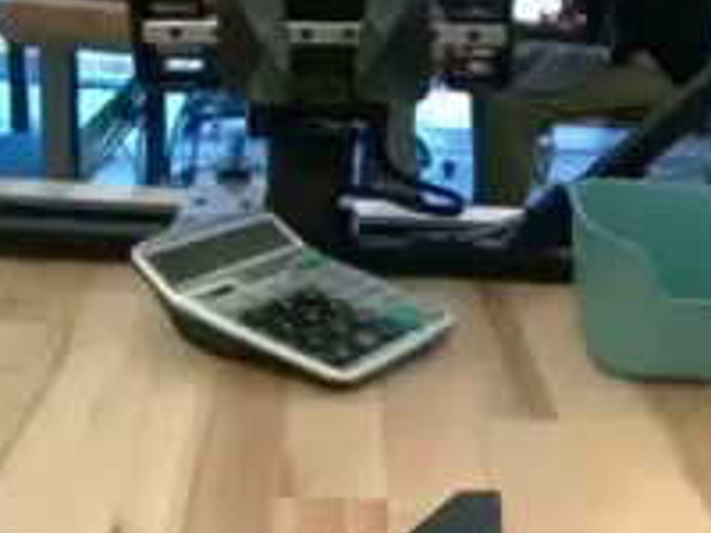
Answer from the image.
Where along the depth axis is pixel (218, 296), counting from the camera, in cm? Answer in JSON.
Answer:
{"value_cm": 63.1}
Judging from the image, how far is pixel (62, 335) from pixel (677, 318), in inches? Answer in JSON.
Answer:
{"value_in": 12.7}
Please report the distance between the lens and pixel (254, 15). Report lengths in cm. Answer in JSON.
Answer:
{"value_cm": 54.4}
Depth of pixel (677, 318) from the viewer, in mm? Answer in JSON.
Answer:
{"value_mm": 589}
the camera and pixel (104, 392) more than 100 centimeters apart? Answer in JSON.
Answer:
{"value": false}
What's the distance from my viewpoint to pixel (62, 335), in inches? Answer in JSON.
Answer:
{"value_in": 25.0}
